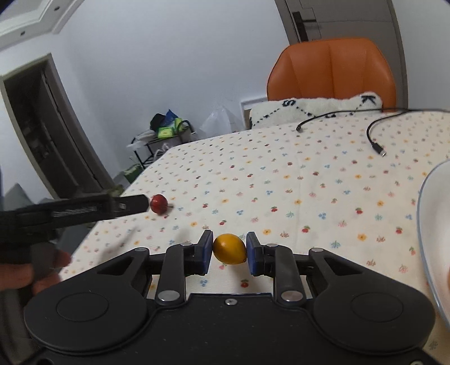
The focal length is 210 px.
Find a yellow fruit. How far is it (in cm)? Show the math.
Pixel: (228, 247)
Edge pixels: (229, 233), (229, 264)
Apparent span = 264 - 233 = 31 px
Physical span: about 1.9 cm
Distance = focal length * physical span / apparent span = 210 * 1.9 / 31 = 12.9 cm
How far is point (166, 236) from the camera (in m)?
0.234
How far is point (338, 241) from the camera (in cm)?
15.5
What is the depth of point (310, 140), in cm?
30.8
